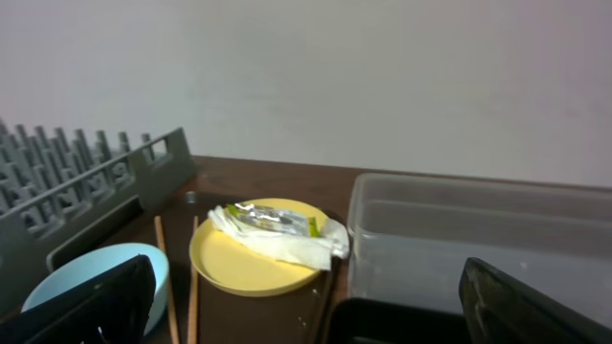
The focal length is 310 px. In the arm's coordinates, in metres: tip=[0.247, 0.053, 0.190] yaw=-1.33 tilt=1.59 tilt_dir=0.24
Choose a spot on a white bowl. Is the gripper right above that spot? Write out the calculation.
White bowl: at (97, 262)
Where the gripper would land: below the image
Error right in the image ≈ -0.239 m
Error up in the image ≈ 0.200 m
Image right, in the arm's axes = (cos(yaw), sin(yaw)) = (cos(-1.33), sin(-1.33)) = (0.238, -0.971)
Image up, in the arm's axes = (-sin(yaw), cos(yaw)) = (0.971, 0.238)
Move = error right × image right + error up × image up = -0.239 × (0.238, -0.971) + 0.200 × (0.971, 0.238) = (0.137, 0.280) m
New position = tip + move = (0.247, 0.053) + (0.137, 0.280) = (0.384, 0.333) m
Length of the move = √(0.137² + 0.280²) = 0.312 m
Lined up (within 0.02 m)? 0.312 ≥ 0.02, so no
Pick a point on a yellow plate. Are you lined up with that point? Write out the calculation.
Yellow plate: at (243, 272)
Where the gripper would land: below the image
Error right in the image ≈ -0.082 m
Error up in the image ≈ 0.218 m
Image right, in the arm's axes = (cos(yaw), sin(yaw)) = (cos(-1.33), sin(-1.33)) = (0.238, -0.971)
Image up, in the arm's axes = (-sin(yaw), cos(yaw)) = (0.971, 0.238)
Move = error right × image right + error up × image up = -0.082 × (0.238, -0.971) + 0.218 × (0.971, 0.238) = (0.192, 0.132) m
New position = tip + move = (0.247, 0.053) + (0.192, 0.132) = (0.439, 0.185) m
Length of the move = √(0.192² + 0.132²) = 0.233 m
Lined up (within 0.02 m)? 0.233 ≥ 0.02, so no
